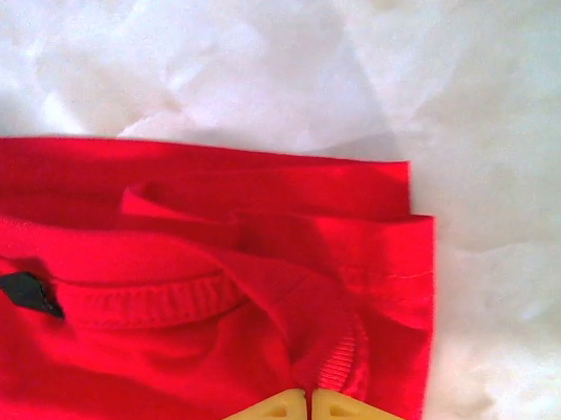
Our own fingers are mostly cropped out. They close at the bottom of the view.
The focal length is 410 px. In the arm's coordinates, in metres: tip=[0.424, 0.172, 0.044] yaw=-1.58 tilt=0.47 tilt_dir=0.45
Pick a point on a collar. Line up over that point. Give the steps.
Collar: at (156, 299)
Spot straight below the gripper: (314, 395)
Error right in the image ≈ -0.050 m
Error up in the image ≈ 0.022 m
Image right, in the arm's axes = (cos(yaw), sin(yaw)) = (cos(-1.58), sin(-1.58)) = (-0.009, -1.000)
Image up, in the arm's axes = (-sin(yaw), cos(yaw)) = (1.000, -0.009)
Move = error right × image right + error up × image up = -0.050 × (-0.009, -1.000) + 0.022 × (1.000, -0.009) = (0.022, 0.050) m
New position = tip + move = (0.424, 0.172) + (0.022, 0.050) = (0.446, 0.222) m
Length of the move = √(0.022² + 0.050²) = 0.055 m
Lined up before moving (within 0.02 m)? 0.055 ≥ 0.02, so no
